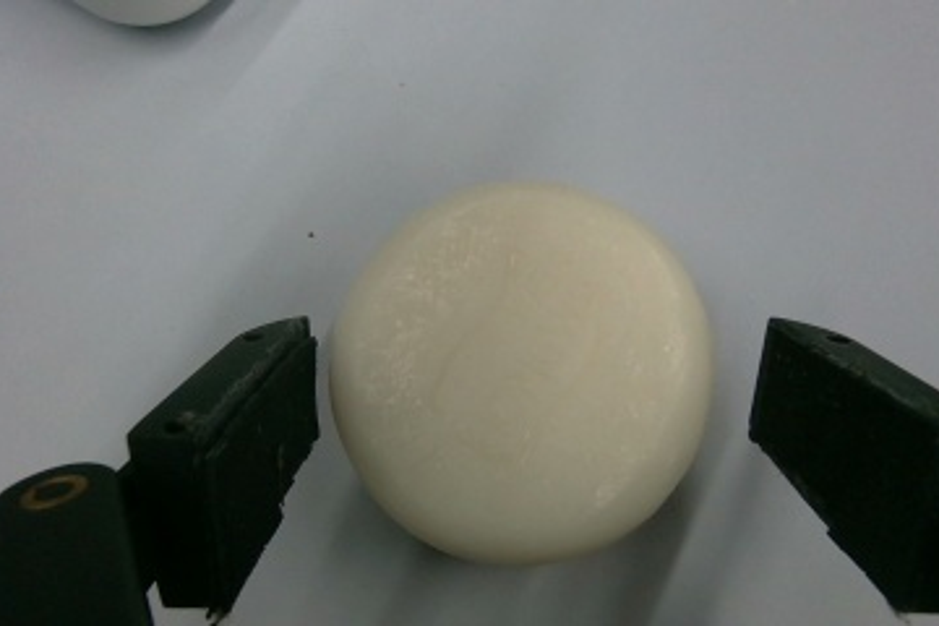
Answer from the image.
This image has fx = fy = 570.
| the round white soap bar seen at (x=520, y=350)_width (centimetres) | 6 |
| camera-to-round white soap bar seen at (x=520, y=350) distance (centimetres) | 9 |
